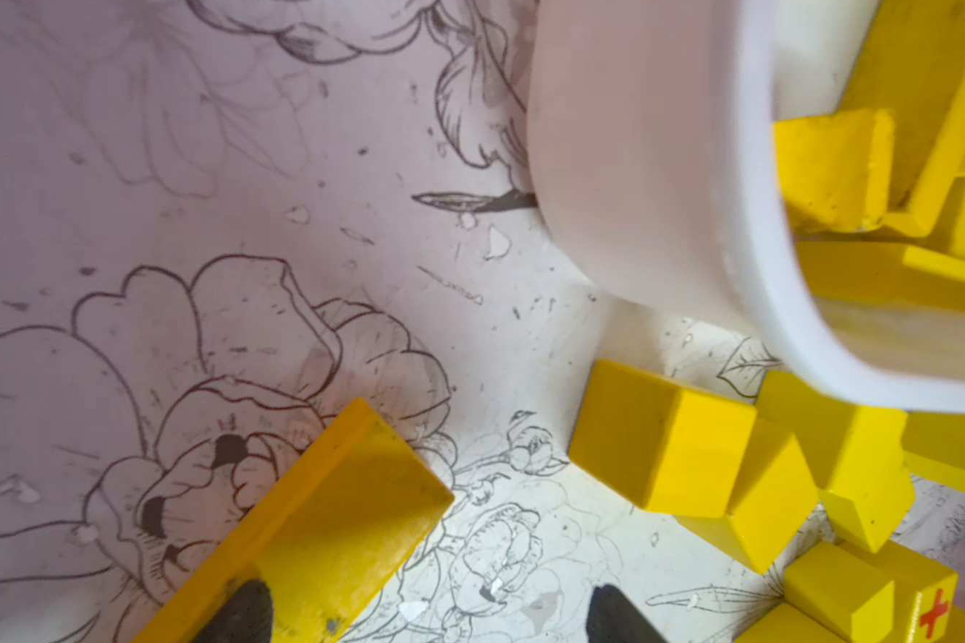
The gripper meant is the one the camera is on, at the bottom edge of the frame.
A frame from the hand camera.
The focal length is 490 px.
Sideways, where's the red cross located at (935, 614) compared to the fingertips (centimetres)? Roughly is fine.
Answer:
right 20 centimetres
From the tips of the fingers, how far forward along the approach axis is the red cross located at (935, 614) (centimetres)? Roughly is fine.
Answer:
6 centimetres
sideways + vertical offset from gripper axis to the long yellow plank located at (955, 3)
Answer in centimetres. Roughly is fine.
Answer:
right 14 centimetres; up 10 centimetres
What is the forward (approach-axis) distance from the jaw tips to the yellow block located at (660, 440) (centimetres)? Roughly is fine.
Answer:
3 centimetres
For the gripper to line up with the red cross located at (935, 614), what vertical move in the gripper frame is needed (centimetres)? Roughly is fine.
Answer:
down 9 centimetres
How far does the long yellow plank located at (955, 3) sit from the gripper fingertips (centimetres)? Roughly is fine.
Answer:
20 centimetres
